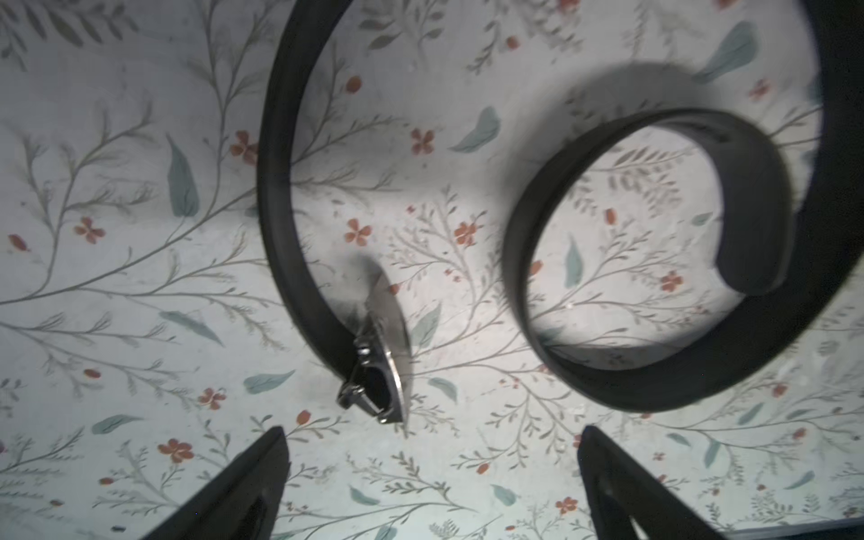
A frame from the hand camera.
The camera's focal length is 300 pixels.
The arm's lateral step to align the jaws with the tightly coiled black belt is 0.18 m right.
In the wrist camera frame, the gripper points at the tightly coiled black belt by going up.
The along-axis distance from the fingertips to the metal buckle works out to 0.04 m.
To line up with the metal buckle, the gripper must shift left.
